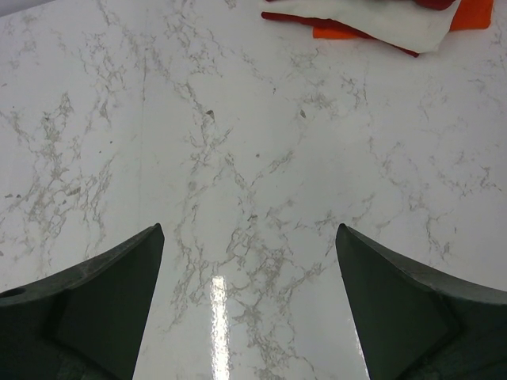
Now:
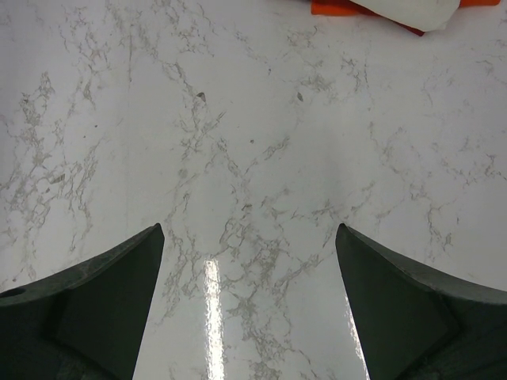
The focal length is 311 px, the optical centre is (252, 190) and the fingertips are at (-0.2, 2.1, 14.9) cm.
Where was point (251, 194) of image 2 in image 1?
[256, 205]
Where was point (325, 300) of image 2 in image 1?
[328, 308]
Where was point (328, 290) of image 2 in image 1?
[330, 298]
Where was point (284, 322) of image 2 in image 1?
[288, 329]
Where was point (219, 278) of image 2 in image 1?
[226, 286]
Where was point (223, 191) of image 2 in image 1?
[230, 202]
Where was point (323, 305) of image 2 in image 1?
[326, 312]
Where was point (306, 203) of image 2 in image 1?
[309, 213]
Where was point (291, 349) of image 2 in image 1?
[295, 356]
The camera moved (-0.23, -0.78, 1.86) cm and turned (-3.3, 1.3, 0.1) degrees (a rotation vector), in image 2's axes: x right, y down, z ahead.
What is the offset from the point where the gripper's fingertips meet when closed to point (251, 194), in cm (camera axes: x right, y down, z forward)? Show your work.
Same point in image 1: (256, 205)
Lens distortion: small
Without the rotation = (256, 205) rotated by (3.3, -1.3, -0.1) degrees = (249, 187)
Parallax in y = 187 − 194 = -7 px, too small to triangulate
Depth by eye ≈ 36.9 cm
Right of the camera = (x − centre x) × depth ÷ focal length = (251 − 252) × 36.9 ÷ 311 = -0.1 cm
Down from the camera = (y − centre y) × depth ÷ focal length = (194 − 190) × 36.9 ÷ 311 = 0.5 cm
Offset = (right, down, depth) − fingertips = (-0.1, 0.5, 36.9) − (-0.2, 2.1, 14.9) = (0.1, -1.6, 22.0) cm
Between the fingers? no
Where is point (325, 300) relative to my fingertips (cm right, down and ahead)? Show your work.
Same point in image 1: (328, 308)
Lens distortion: small
Without the rotation = (328, 308) rotated by (3.3, -1.3, -0.1) degrees = (319, 287)
Parallax in y = 287 − 300 = -13 px
Pixels from centre = 287 − 190 = 97 px
Depth = (focal length × move down − pixels from centre × move ahead) ÷ parallax = (311 × (-0.78) − 97 × 1.86) ÷ (-13) = (-242.58 − 180.42) ÷ (-13) = -423 ÷ (-13) = 32.5 cm
Right of the camera ≈ 7.8 cm
Down from the camera ≈ 11.6 cm
Offset = (right, down, depth) − fingertips = (7.8, 11.6, 32.5) − (-0.2, 2.1, 14.9) = (8.0, 9.5, 17.6) cm
Between the fingers? no
